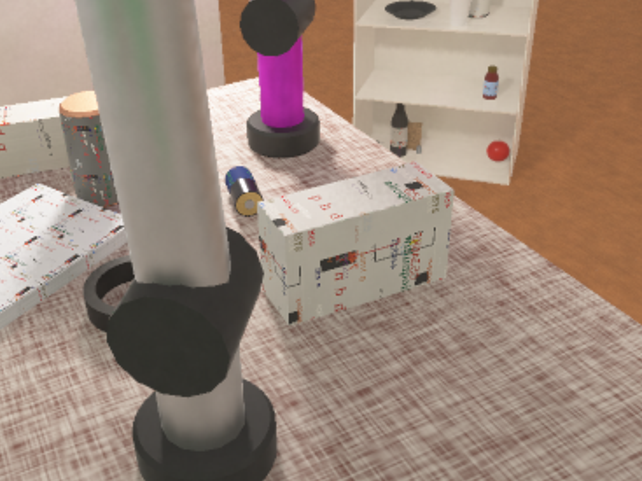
[request] how far apart the box seen at (354,240) and pixel (403,209)
1: 5.4 in 2: 3.3 in 3: 1.3 in 4: 2.0 in
[reply] 4
[request] Depth-wise, how much farther is the battery seen at (244,191) than the box seen at (354,240)?
1: 3.6 in 2: 6.2 in
[reply] 2
[request] Estimate the depth separation of the can seen at (88,149) relative to pixel (350,228).
1: 3.7 in 2: 6.2 in 3: 10.5 in 4: 17.7 in
[reply] 2
